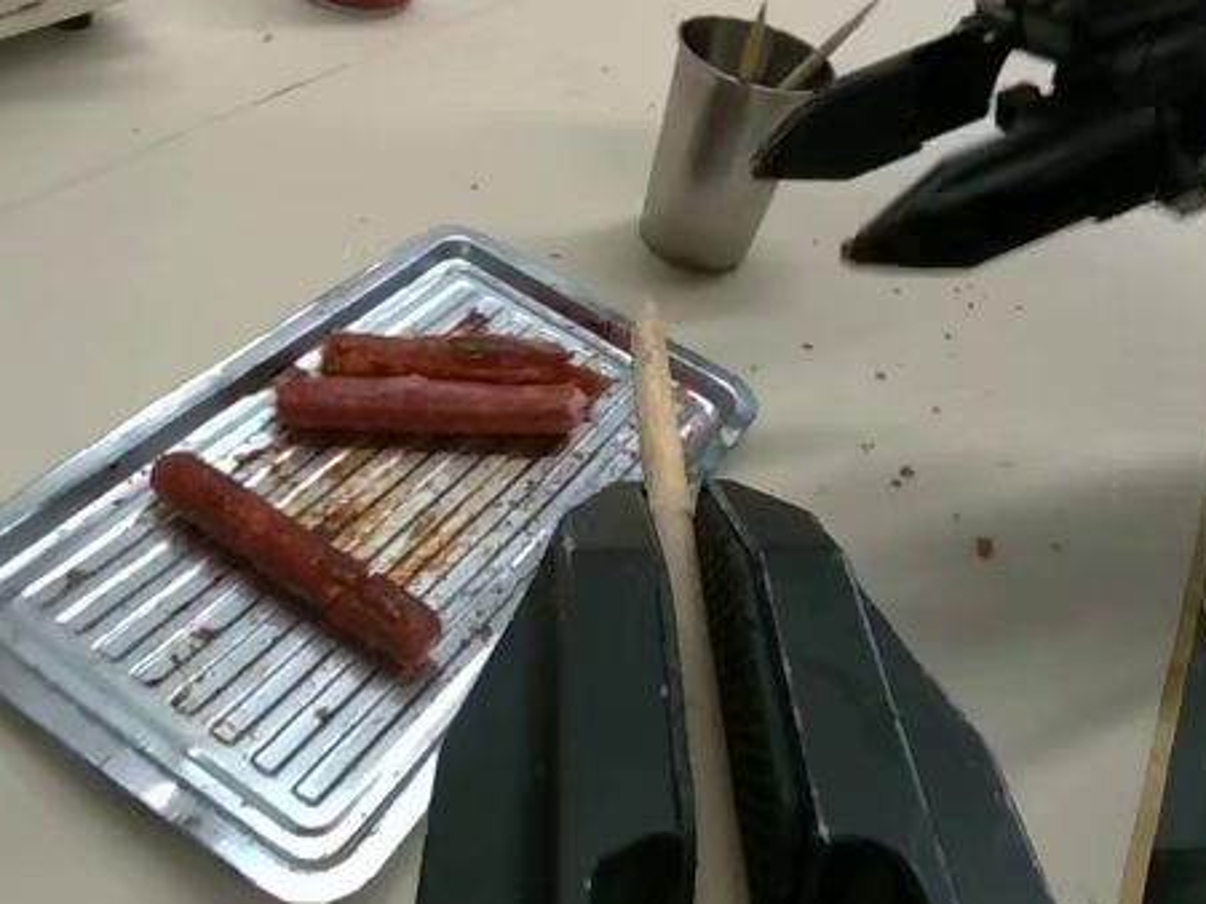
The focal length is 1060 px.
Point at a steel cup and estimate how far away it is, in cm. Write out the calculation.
Position in the image: (715, 143)
Endpoints: (710, 274), (761, 28)
Size in the image = √((761 - 710)² + (274 - 28)²) = 251 px
True size ≈ 9.6 cm
Depth = focal length · true size / size in the image = 1060 · 9.6 / 251 = 40.5 cm
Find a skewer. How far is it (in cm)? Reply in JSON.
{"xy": [659, 407], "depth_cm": 12.6}
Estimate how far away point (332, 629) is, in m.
0.27
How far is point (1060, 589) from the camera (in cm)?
34.9
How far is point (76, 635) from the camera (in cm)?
25.1
